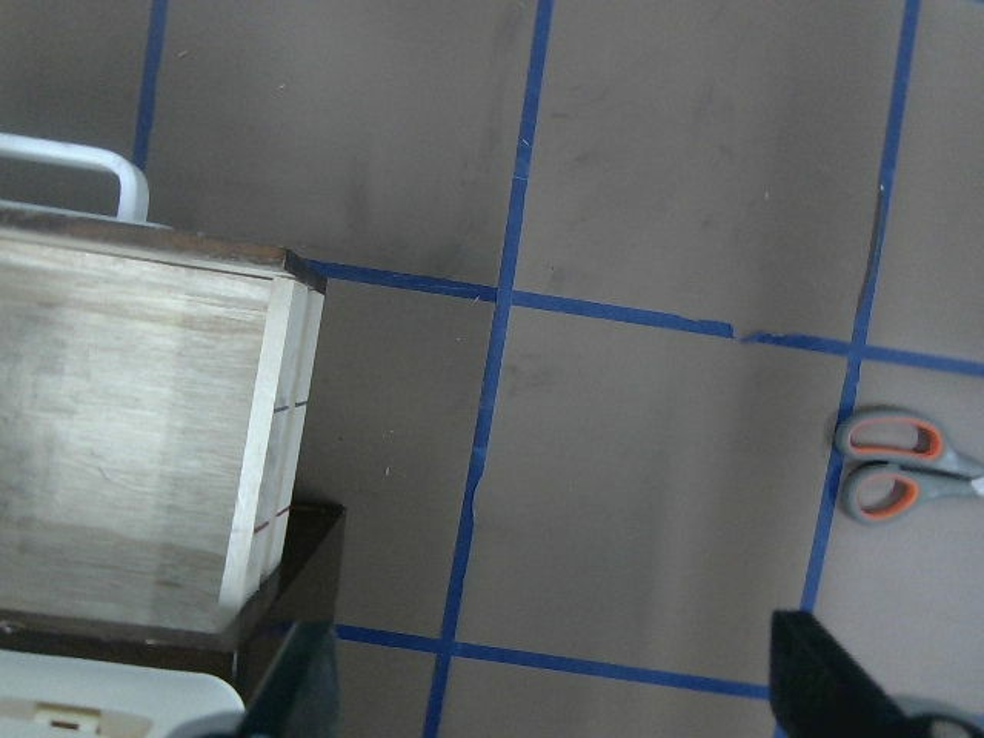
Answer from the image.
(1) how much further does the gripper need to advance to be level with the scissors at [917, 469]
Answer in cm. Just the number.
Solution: 31.7
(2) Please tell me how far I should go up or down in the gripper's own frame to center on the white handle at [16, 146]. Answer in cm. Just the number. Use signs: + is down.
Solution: -13.9
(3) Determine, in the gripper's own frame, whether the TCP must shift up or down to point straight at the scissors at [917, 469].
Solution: down
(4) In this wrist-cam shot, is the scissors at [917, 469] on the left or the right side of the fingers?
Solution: right
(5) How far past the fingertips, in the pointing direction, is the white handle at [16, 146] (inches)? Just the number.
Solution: 6.3
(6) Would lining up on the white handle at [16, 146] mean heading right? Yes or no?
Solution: No.
